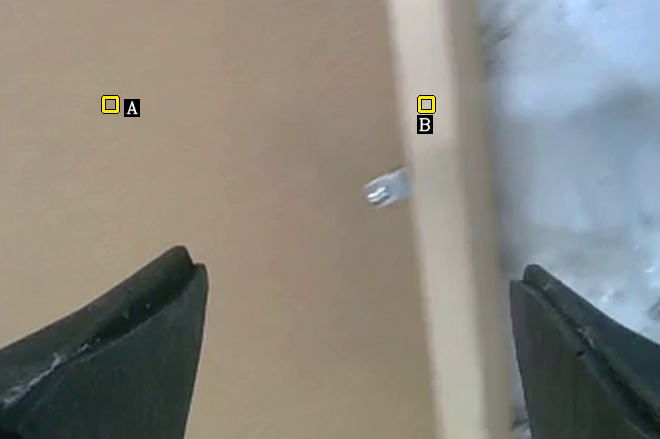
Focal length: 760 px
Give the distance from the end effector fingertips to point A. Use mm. Around 157 millimetres to point A.
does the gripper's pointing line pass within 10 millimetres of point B no
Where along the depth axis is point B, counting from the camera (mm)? Somewhere near 208 millimetres.
